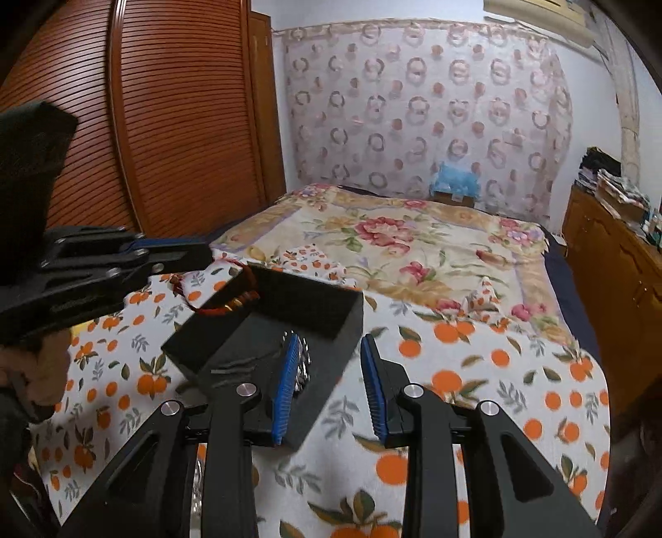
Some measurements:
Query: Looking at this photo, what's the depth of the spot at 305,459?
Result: approx. 0.153m
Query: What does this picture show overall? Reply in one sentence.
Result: A black gripper with blue-tipped jaws reaches toward an open black box on a bed covered with fruit-print and floral fabric, in a bedroom with wooden furniture.
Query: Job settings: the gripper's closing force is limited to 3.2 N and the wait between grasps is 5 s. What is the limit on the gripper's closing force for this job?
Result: 3.2 N
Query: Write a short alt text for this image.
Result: Blue-tipped gripper jaws in front of an open black box on a patterned bed.
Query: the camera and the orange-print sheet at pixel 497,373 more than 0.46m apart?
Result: no
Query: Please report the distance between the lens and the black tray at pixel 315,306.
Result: approx. 0.237m
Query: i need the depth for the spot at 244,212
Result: approx. 1.238m
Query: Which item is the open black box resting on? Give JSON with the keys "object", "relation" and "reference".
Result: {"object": "open black box", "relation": "on", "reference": "white fabric with orange fruit print"}
